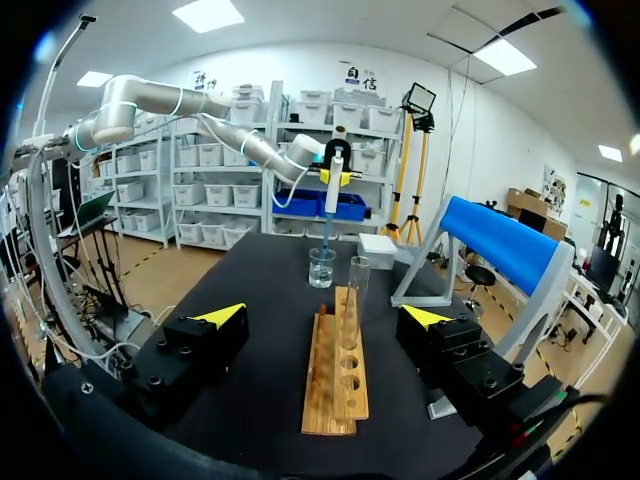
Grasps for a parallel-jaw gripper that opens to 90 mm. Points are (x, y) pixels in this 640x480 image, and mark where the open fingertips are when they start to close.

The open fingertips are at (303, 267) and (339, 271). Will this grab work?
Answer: Yes

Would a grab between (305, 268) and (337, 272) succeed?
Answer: Yes

